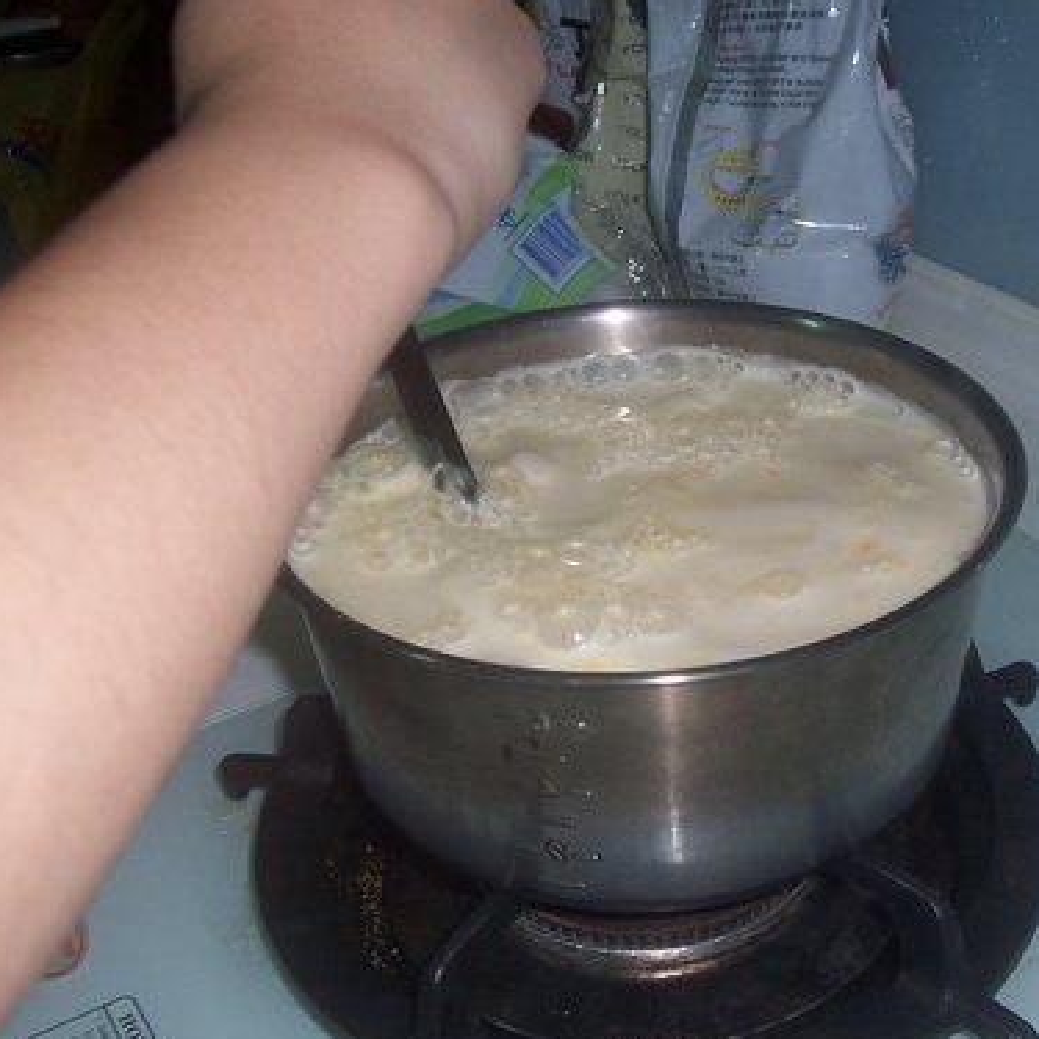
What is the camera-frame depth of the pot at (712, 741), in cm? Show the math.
Edges: (282, 587), (979, 587)
Real span parallel to the image plane ≈ 20.5 cm
Span in the image = 979 − 282 = 697 px
Focal length ≈ 1630 px
Distance from the camera = focal length × real span ÷ span in the image = 1630 × 20.5 ÷ 697 = 47.9 cm
